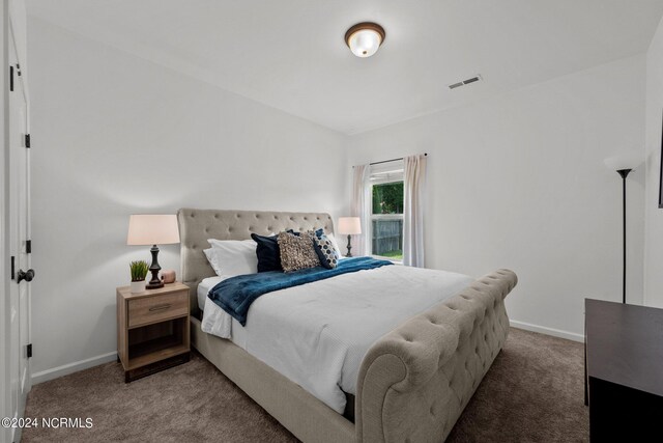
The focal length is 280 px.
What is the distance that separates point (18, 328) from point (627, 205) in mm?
4489

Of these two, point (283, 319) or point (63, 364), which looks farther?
point (63, 364)

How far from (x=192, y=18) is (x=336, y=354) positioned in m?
2.48

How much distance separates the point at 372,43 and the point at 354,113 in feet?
5.44

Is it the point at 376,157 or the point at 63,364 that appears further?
the point at 376,157

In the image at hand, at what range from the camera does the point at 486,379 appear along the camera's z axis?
2.09 metres

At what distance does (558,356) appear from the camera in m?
2.44

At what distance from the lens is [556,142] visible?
2.86m

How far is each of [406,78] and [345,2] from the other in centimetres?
122

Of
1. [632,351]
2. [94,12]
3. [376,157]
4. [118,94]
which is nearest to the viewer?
[632,351]

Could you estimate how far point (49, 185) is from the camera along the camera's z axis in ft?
6.91

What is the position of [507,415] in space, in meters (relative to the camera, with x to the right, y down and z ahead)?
(1.07, 1.18, 1.72)

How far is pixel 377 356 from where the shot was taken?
3.37 feet

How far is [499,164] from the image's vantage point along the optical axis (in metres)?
3.21

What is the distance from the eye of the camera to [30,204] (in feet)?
6.59

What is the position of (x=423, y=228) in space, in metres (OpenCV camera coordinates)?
(1.23, 0.10, 3.77)

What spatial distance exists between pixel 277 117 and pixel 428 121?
2.03 metres

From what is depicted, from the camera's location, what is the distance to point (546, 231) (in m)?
2.92

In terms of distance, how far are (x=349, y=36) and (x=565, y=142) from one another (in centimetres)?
238

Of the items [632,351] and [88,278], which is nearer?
[632,351]

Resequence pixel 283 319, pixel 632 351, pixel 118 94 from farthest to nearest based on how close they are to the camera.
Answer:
pixel 118 94 → pixel 283 319 → pixel 632 351

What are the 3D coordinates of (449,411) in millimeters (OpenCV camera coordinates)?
(594, 958, 1421)

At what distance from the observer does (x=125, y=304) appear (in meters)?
2.05
